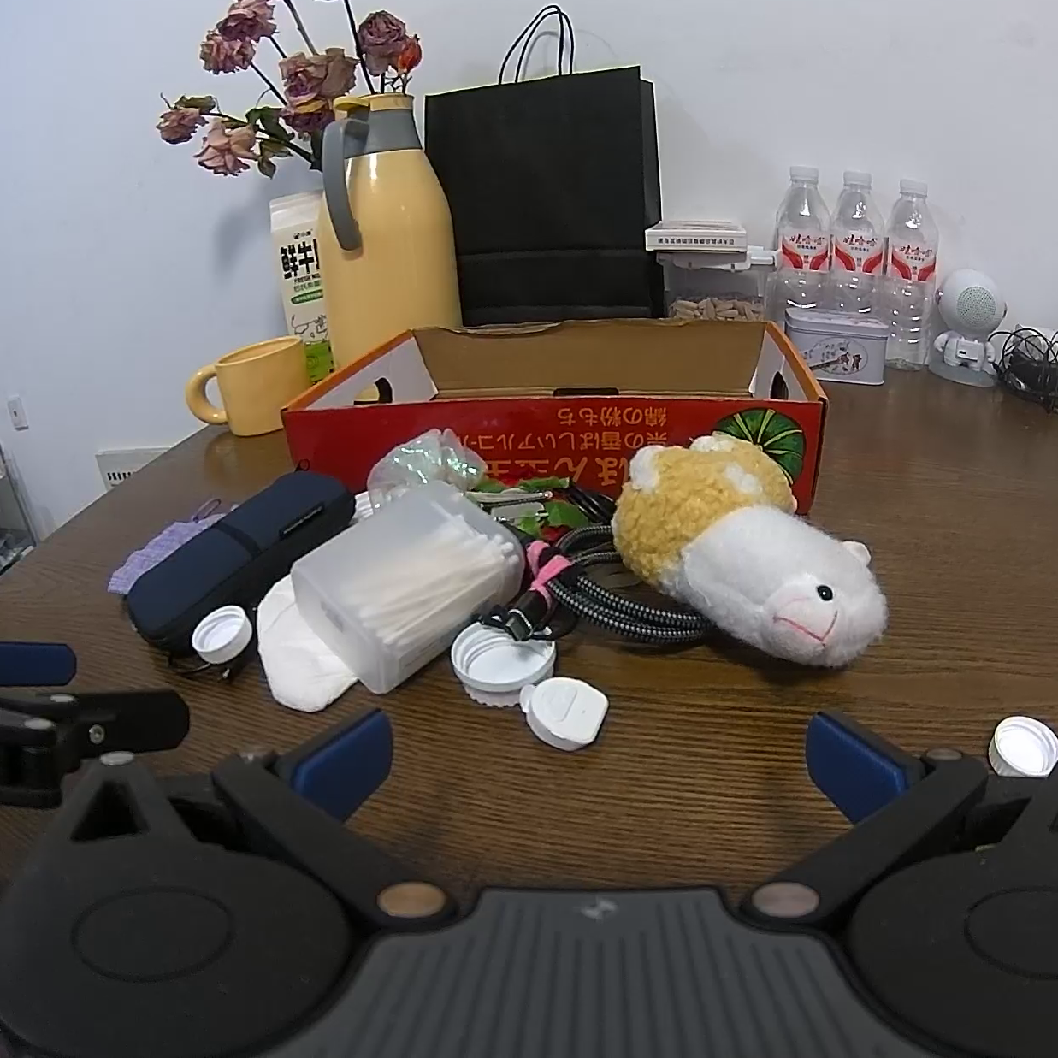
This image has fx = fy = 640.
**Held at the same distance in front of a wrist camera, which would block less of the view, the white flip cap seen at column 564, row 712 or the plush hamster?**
the white flip cap

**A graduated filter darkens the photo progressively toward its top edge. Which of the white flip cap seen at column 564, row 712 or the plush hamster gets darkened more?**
the plush hamster

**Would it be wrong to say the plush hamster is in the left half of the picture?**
yes

